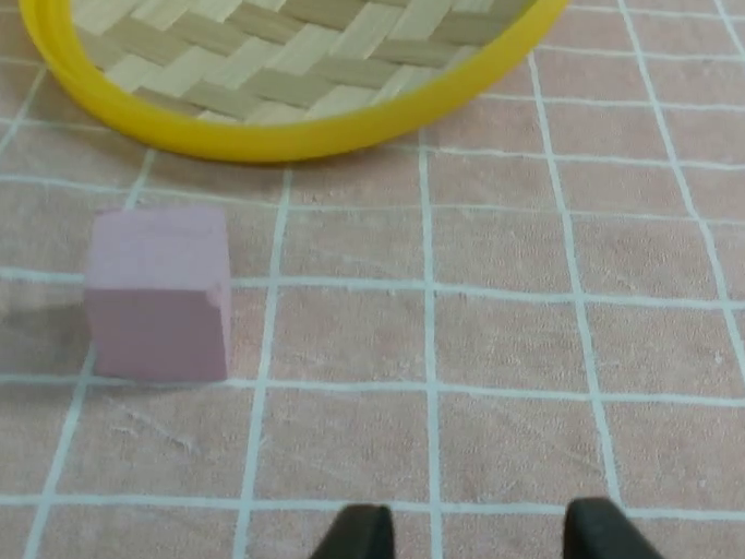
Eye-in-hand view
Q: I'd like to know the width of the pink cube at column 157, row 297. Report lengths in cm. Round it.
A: about 4 cm
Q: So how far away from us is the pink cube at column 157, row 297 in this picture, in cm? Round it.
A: about 25 cm
